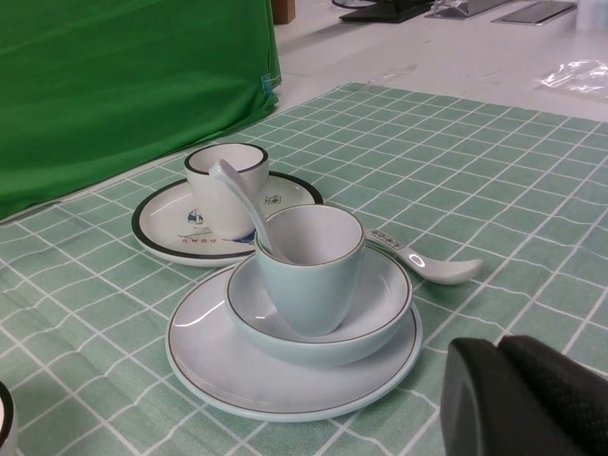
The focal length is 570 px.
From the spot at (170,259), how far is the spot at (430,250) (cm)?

Around 23.4 centimetres.

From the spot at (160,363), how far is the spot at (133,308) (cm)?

Around 7.8 centimetres.

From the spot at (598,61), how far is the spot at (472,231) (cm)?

Around 66.6 centimetres.

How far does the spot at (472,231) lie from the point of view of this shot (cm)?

55.0 centimetres, roughly.

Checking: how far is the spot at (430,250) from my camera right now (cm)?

Maybe 52.4 centimetres.

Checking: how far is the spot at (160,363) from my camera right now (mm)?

The spot at (160,363) sits about 403 millimetres away.

